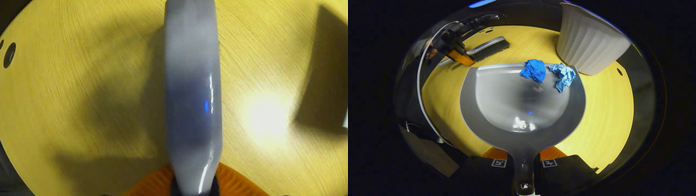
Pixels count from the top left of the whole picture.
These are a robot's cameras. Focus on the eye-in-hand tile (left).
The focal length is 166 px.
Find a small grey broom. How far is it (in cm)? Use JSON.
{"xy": [192, 89], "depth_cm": 9.3}
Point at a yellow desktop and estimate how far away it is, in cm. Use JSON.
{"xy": [81, 68], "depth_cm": 14.0}
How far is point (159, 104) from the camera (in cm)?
13.9
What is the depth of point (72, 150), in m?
0.128
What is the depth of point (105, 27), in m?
0.145
